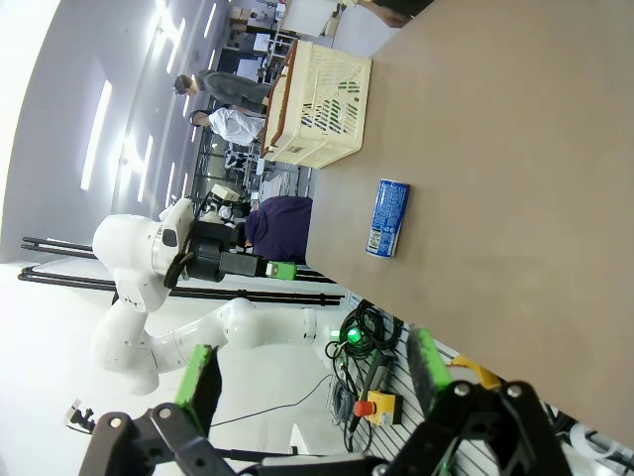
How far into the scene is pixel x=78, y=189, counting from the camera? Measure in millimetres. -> It's about 2421 mm away.
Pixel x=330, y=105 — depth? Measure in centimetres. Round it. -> Somewhere near 80 cm.
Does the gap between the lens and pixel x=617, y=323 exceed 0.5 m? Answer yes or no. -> No.
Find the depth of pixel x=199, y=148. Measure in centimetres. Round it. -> Looks like 485 cm.
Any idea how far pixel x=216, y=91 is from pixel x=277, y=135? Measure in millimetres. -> Just about 1957 mm.
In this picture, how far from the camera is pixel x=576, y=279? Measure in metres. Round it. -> Close to 0.27 m.
